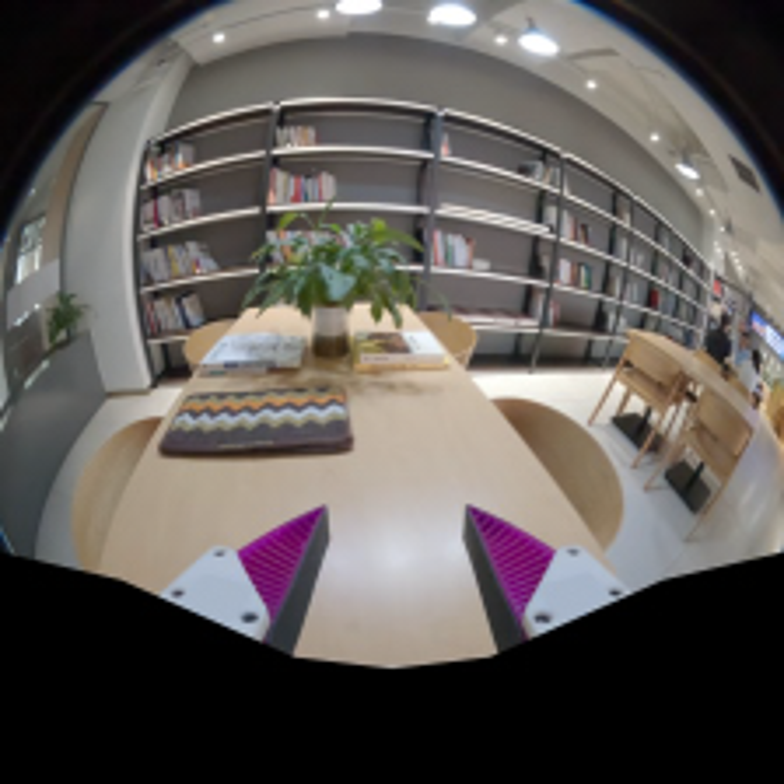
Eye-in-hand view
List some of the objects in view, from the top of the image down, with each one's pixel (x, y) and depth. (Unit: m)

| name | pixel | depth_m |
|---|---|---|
| metal bookshelf | [600, 253] | 2.061 |
| wooden chair | [456, 337] | 1.148 |
| wooden chair | [204, 337] | 1.008 |
| book | [372, 351] | 0.717 |
| book | [260, 351] | 0.702 |
| wooden chair | [575, 460] | 0.554 |

